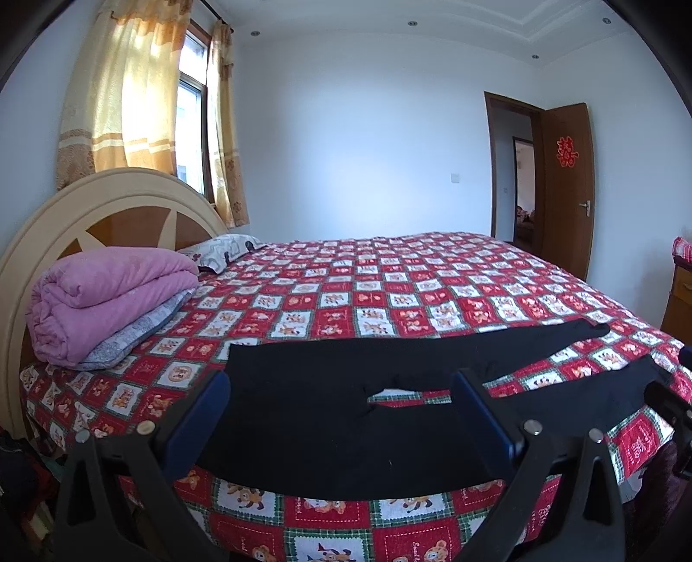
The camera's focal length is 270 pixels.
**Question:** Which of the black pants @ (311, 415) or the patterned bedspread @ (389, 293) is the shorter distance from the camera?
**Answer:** the black pants

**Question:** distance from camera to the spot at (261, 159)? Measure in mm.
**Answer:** ~2240 mm

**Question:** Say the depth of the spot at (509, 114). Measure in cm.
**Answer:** ~303.3 cm

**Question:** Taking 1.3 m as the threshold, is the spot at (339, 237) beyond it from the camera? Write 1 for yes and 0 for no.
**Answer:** 1

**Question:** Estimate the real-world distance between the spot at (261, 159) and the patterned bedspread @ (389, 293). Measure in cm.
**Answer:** ~215.8 cm

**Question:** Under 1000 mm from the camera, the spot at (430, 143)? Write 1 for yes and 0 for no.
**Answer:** 0

